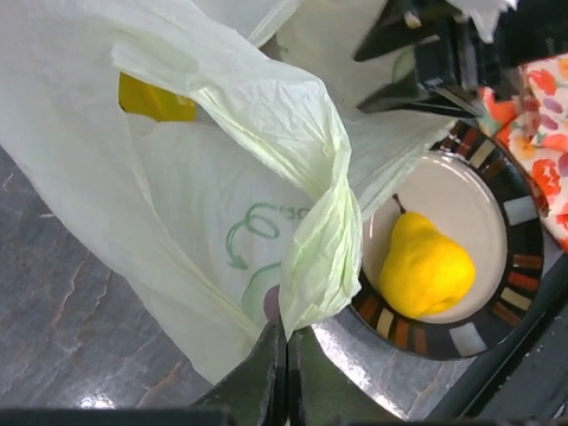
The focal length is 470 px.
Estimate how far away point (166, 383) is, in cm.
35.0
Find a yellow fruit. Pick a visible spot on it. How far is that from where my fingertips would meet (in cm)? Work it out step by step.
Where the fingertips would meet: pixel (288, 326), depth ≈ 14.9 cm
Yellow fruit: pixel (427, 275), depth ≈ 35.0 cm
Forward = object depth - fingertip depth = 35.0 - 14.9 = 20.1 cm
Right of the fingertips ≈ 10.2 cm
Down from the fingertips ≈ -1.3 cm
Total distance = sqrt(forward^2 + right^2 + down^2) = sqrt(20.1^2 + 10.2^2 + (-1.3)^2) = 22.6 cm
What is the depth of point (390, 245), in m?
0.390
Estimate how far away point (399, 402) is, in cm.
40.2
